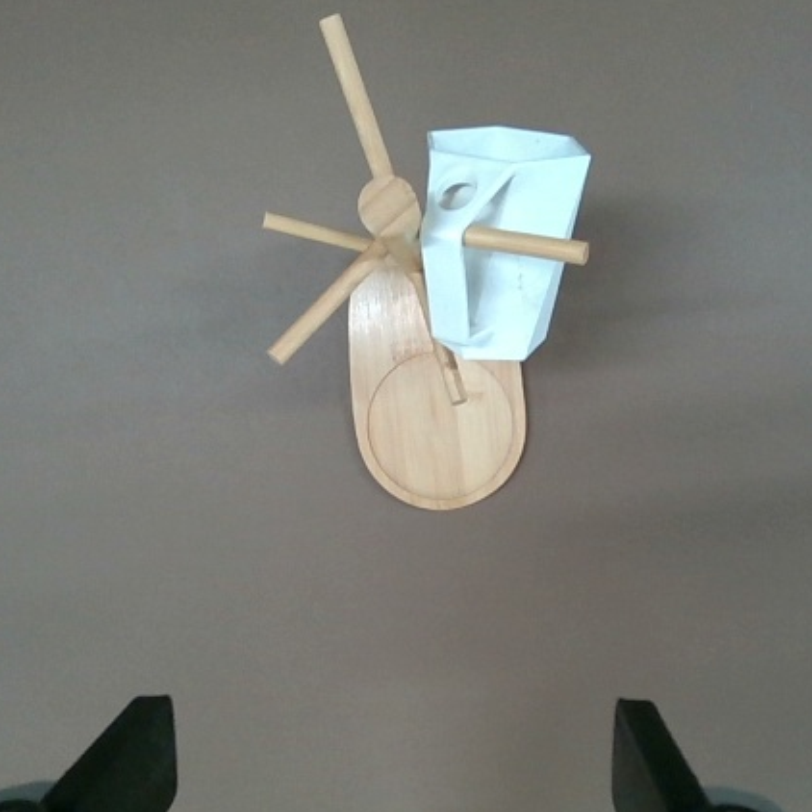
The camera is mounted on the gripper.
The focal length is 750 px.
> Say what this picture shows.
A pale, angular cup hangs by its handle from a wooden peg rack on a plain grey-brown surface.
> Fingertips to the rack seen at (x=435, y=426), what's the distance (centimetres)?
about 45.0 centimetres
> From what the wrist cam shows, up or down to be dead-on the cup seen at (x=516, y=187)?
up
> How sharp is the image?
Slightly soft and grainy
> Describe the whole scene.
A light wooden rack with several pegs and a rounded base stands on a plain grey-brown surface, with a pale faceted cup hanging from one peg. Two dark gripper fingers show at the bottom left and bottom right of the view. The rest of the surface is empty, with faint shadows around the rack.
